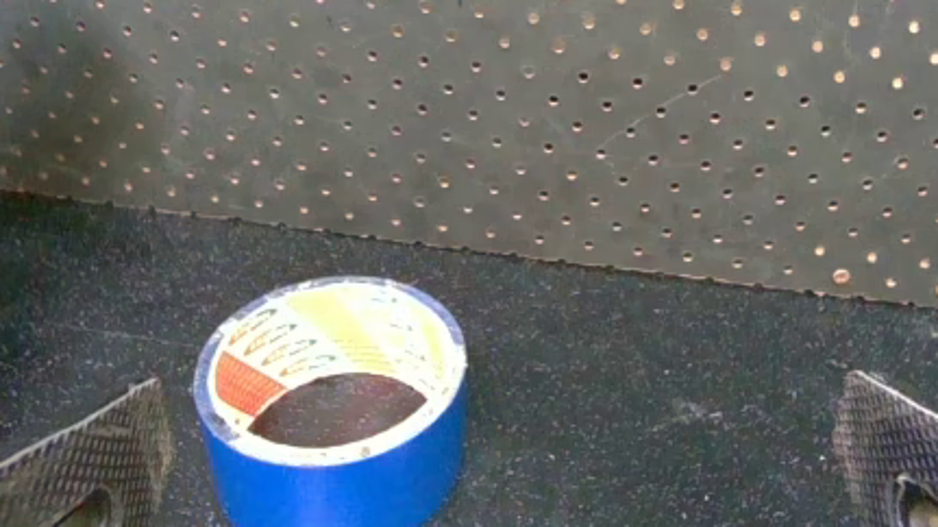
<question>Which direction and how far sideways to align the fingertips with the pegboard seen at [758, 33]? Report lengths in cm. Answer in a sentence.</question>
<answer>The side offset from the fingertips to the pegboard works out to 10.8 cm to the right.</answer>
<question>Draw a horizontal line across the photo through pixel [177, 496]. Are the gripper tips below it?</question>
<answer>No.</answer>
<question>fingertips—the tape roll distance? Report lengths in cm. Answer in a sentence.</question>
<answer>The tape roll sits 21.9 cm from the gripper's fingertips.</answer>
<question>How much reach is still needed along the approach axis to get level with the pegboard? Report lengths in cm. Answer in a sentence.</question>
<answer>The forward offset of the pegboard from the gripper's fingertips along the gripper's axis is 23.5 cm.</answer>
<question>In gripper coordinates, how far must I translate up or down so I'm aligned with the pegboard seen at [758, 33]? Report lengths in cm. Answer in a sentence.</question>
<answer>The TCP, moving up or down in the tool frame to center on the pegboard seen at [758, 33], needs to go 2.3 cm down.</answer>
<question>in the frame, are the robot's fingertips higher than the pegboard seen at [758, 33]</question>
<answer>No.</answer>
